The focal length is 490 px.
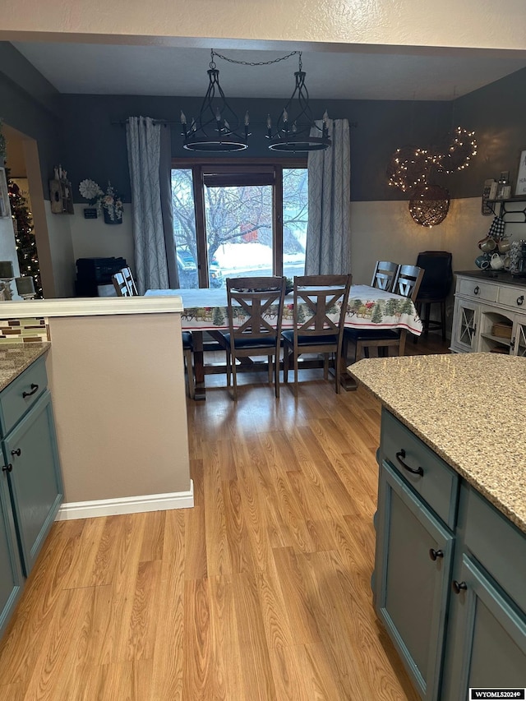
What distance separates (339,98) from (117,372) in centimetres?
465

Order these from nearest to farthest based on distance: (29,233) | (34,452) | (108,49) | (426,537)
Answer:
(426,537) < (34,452) < (108,49) < (29,233)

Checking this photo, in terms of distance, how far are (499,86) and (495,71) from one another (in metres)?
0.24

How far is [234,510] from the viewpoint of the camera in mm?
2461

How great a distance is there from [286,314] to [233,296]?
48 centimetres

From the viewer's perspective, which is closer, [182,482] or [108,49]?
[182,482]

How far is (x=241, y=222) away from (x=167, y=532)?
4.16 m

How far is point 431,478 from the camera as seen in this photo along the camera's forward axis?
3.91 ft

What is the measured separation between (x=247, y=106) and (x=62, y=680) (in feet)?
17.8

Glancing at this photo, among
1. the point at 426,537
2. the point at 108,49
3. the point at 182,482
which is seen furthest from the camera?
the point at 108,49

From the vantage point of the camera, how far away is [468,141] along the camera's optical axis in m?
5.00

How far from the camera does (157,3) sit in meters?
2.22

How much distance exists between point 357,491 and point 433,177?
4484 mm

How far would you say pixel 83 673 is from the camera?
1.57 m

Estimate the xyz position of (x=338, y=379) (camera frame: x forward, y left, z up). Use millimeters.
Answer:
(3975, -612, -234)

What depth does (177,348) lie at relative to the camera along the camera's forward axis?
2.29 m

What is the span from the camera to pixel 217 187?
559cm

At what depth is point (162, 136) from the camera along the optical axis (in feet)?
17.2

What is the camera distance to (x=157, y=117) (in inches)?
208

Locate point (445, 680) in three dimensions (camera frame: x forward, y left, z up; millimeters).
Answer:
(1196, -446, -809)

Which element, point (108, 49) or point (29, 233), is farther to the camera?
point (29, 233)

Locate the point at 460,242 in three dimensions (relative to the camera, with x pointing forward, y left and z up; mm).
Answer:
(5676, -2296, 1251)

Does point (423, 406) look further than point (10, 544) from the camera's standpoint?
No
